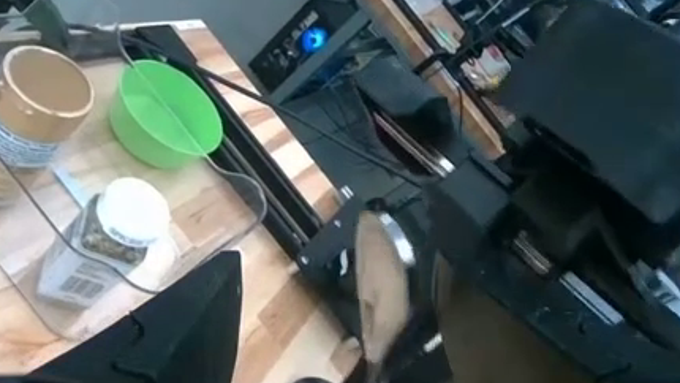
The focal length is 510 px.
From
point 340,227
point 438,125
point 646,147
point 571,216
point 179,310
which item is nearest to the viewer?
point 179,310

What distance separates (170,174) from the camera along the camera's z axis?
20.27 inches

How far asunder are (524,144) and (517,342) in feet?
0.34

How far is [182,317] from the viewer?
2.82 inches

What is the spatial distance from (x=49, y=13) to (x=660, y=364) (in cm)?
52.0

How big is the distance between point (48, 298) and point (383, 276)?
0.28m

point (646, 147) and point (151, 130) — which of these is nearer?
point (646, 147)

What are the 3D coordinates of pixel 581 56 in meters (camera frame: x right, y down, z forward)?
(0.054, -0.031, 0.119)

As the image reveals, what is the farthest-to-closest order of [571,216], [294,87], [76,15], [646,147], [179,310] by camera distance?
[294,87] > [76,15] > [571,216] > [646,147] > [179,310]

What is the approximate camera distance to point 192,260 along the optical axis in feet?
1.56

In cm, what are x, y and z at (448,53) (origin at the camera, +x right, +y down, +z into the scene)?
(37.1, -48.0, 180.4)

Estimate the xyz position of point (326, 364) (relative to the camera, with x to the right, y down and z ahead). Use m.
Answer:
(-0.015, 0.179, 0.532)

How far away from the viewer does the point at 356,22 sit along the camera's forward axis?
1.80m

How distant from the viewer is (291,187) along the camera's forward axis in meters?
0.64

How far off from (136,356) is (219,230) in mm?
476

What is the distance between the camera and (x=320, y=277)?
566 millimetres

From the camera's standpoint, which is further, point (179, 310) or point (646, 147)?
point (646, 147)

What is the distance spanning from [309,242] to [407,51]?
128.4 centimetres

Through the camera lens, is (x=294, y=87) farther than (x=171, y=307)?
Yes

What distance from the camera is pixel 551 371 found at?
0.07 metres

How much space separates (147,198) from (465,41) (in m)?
1.85

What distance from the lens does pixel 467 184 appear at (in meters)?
0.17

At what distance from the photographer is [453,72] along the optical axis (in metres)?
1.75
